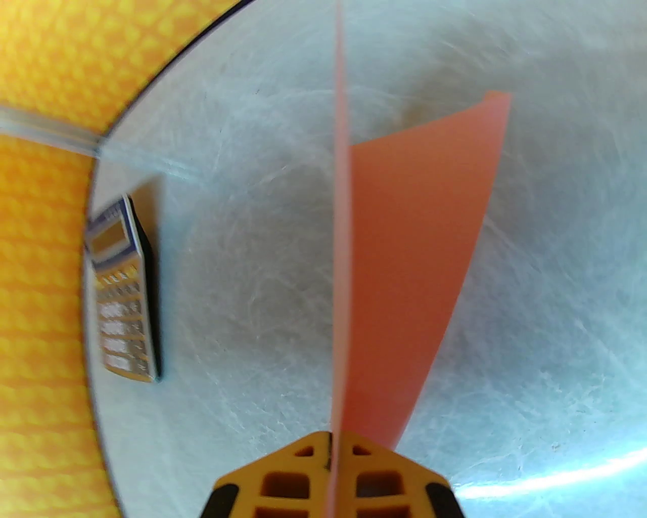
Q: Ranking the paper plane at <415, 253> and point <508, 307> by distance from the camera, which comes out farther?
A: The paper plane at <415, 253>.
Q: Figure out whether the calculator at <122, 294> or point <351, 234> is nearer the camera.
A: Point <351, 234>.
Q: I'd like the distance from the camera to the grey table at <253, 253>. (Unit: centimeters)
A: ~22.6 cm.
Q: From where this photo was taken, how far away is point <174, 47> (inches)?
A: ~14.4 in.
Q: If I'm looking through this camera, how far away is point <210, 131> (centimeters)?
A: ~27.5 cm.
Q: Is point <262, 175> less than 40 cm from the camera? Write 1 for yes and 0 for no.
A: 1
